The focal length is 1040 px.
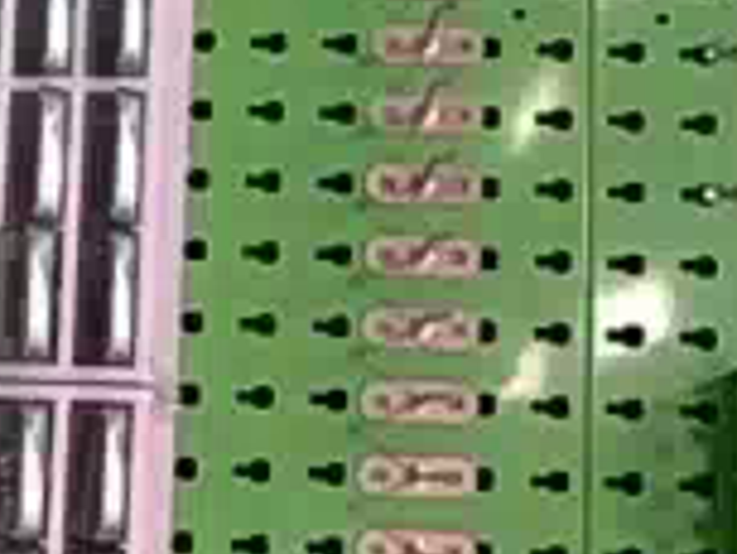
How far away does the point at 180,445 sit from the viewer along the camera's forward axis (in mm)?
686

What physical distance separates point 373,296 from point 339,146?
10.7cm

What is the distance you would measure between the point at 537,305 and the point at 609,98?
0.506 ft

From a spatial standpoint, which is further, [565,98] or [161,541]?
[565,98]

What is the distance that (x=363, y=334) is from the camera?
2.331ft

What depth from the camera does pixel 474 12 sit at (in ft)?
2.497

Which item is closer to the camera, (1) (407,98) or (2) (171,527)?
(2) (171,527)

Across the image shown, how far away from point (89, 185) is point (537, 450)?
34.3cm

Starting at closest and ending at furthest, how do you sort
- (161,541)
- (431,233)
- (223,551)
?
1. (161,541)
2. (223,551)
3. (431,233)

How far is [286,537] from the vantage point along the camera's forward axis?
68.0 centimetres

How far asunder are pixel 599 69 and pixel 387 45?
147 millimetres

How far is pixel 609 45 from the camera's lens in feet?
2.503

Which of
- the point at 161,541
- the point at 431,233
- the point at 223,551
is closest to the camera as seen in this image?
the point at 161,541

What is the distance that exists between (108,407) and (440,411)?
0.251m

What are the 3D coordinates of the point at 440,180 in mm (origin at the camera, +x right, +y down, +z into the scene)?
(47, -64, 736)

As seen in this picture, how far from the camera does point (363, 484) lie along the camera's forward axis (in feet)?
2.259

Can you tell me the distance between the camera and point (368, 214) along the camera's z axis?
0.727 m

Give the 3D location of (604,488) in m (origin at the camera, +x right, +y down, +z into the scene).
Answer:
(0.155, 0.142, 0.702)

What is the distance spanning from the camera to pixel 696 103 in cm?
76.0

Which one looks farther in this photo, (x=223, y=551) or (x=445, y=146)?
(x=445, y=146)

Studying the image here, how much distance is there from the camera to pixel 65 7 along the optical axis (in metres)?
0.576

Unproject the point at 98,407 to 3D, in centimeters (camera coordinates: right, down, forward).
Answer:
(-14.3, 6.9, 53.4)

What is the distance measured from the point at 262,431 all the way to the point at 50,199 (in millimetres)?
225
